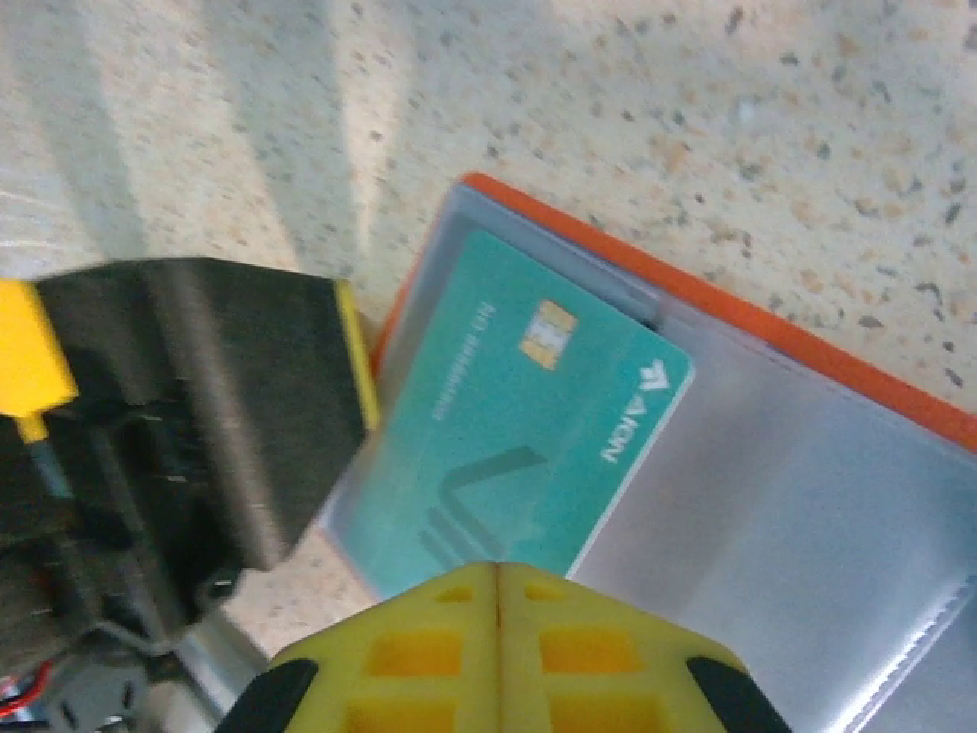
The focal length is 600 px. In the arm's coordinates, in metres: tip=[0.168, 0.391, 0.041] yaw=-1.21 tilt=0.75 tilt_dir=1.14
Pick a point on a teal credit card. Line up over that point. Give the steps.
Teal credit card: at (538, 393)
Where the gripper would land: (572, 558)
Gap right in the image ≈ -0.006 m
Gap up in the image ≈ 0.032 m
Image right, in the arm's axes = (cos(yaw), sin(yaw)) = (cos(-1.21), sin(-1.21)) = (0.353, -0.936)
Image up, in the arm's axes = (-sin(yaw), cos(yaw)) = (0.936, 0.353)
Move = gap right × image right + gap up × image up = -0.006 × (0.353, -0.936) + 0.032 × (0.936, 0.353) = (0.028, 0.017) m
Target = tip + move = (0.168, 0.391) + (0.028, 0.017) = (0.196, 0.408) m
Length of the move = √(0.028² + 0.017²) = 0.033 m
Lined up to begin with (within 0.02 m)? 0.033 ≥ 0.02, so no
